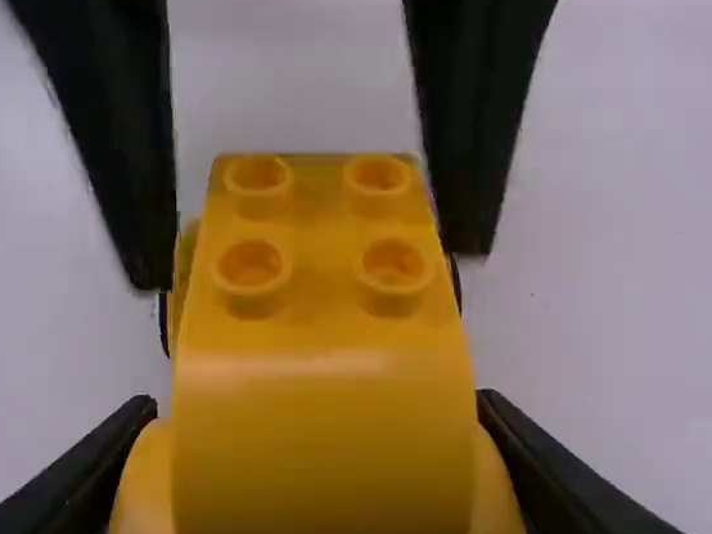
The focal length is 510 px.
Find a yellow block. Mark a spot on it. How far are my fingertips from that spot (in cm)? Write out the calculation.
Where the fingertips would meet: at (320, 422), depth ~ 9.5 cm
Yellow block: at (324, 391), depth ~ 5.8 cm
Forward = object depth - fingertip depth = 5.8 - 9.5 = -3.7 cm
Right of the fingertips ~ 0.0 cm
Down from the fingertips ~ -1.7 cm
Distance = sqrt(forward**2 + right**2 + down**2) = sqrt((-3.7)**2 + 0.0**2 + (-1.7)**2) = 4.1 cm
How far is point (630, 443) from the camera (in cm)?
10.7
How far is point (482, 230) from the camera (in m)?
0.083
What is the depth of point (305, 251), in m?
0.070
